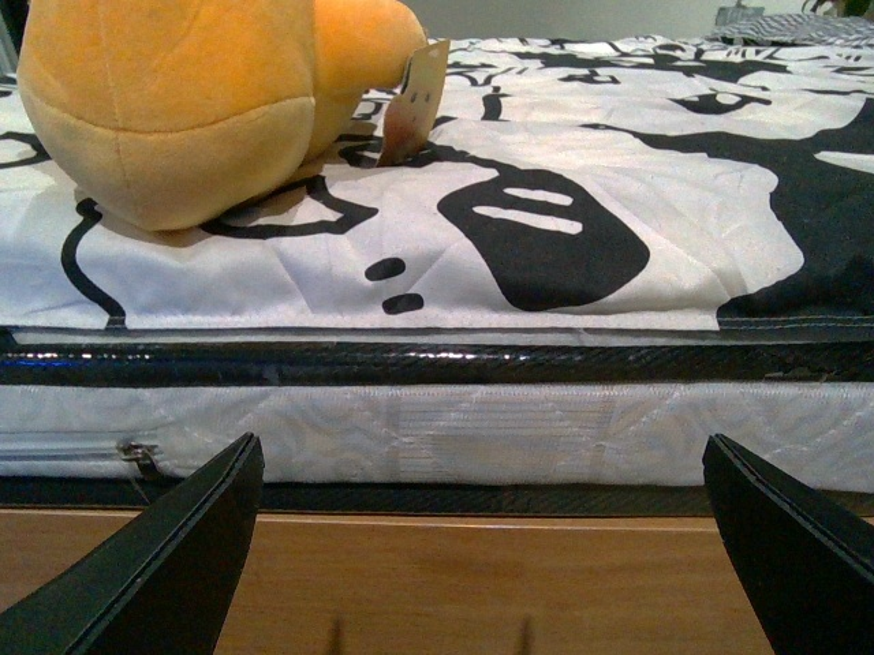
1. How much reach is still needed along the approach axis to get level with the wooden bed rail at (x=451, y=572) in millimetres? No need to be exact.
73 mm.
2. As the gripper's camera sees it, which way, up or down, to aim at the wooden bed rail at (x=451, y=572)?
Down.
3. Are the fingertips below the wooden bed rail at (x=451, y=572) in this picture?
No.
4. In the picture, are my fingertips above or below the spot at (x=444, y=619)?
Above.
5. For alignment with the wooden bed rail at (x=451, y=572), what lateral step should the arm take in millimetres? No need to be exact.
Left by 2 mm.
